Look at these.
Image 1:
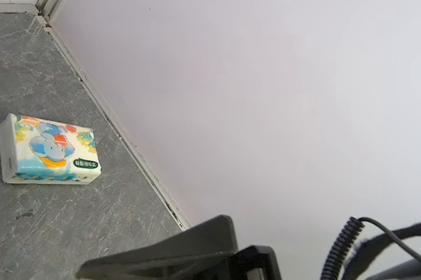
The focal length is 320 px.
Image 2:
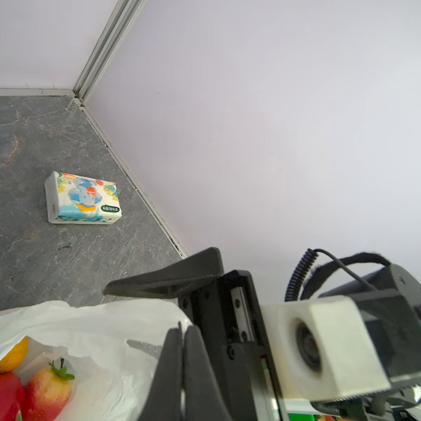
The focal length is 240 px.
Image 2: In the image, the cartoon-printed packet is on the left.
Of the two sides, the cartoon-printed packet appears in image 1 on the left.
